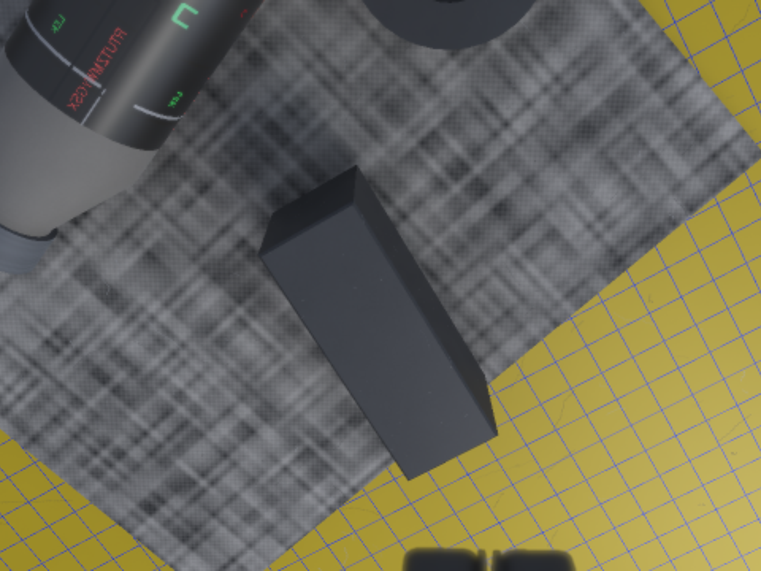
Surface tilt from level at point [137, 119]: 42 degrees
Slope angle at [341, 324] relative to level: 0 degrees
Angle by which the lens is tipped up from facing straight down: 21 degrees
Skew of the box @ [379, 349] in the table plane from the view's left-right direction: 60 degrees
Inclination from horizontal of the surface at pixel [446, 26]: 0 degrees
